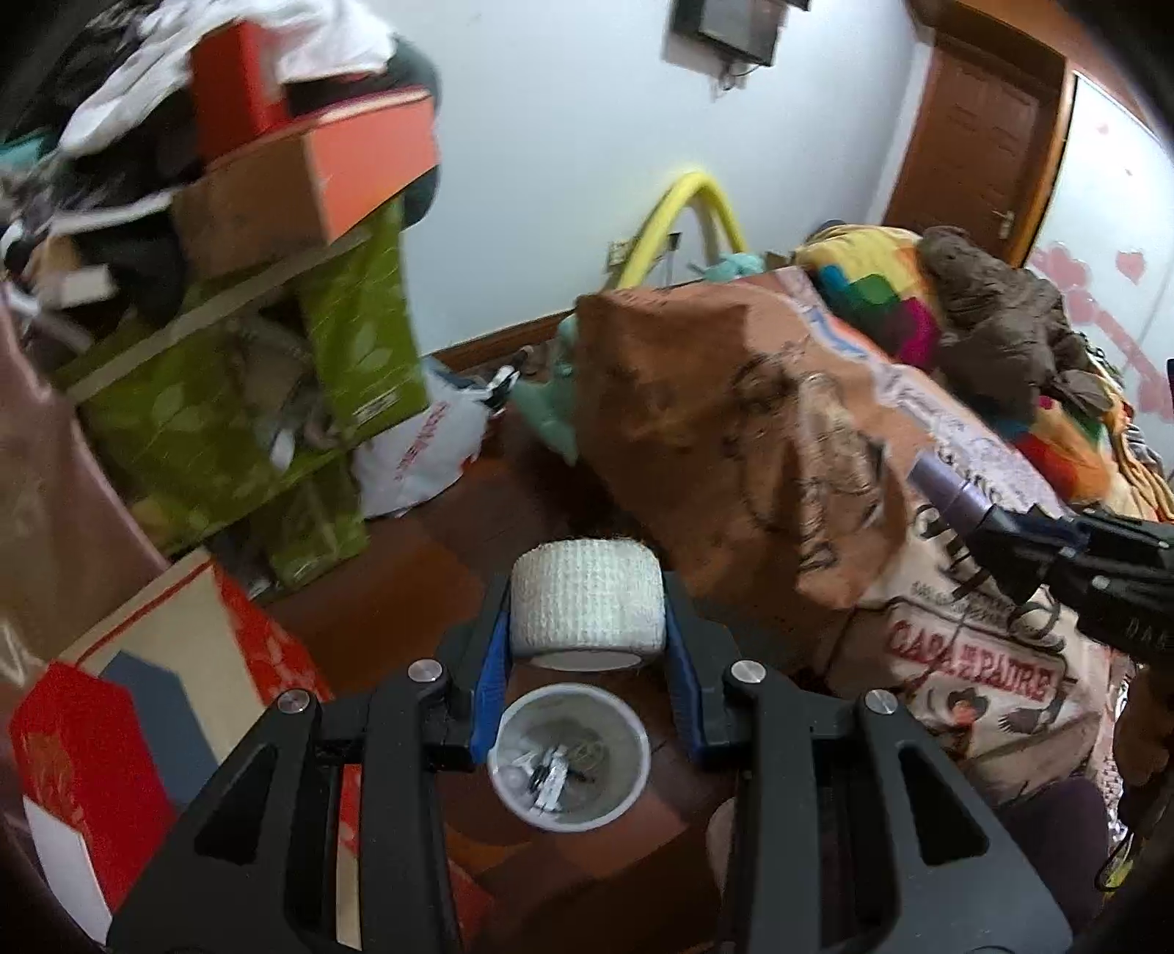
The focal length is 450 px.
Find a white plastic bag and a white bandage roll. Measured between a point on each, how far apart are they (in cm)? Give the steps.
White plastic bag: pixel (425, 455), depth ≈ 81.1 cm
White bandage roll: pixel (587, 605), depth ≈ 9.1 cm
Offset across the image ≈ 31.1 cm
Depth offset = 81.1 - 9.1 = 72.0 cm
Total distance = √(offset across the image² + depth offset²) = √(31.1² + 72.0²) = 78.4 cm
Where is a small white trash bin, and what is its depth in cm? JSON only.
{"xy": [571, 763], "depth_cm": 56.5}
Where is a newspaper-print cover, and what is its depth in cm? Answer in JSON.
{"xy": [844, 477], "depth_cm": 39.3}
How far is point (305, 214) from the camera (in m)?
0.23
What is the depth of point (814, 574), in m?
0.40
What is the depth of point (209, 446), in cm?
35.6
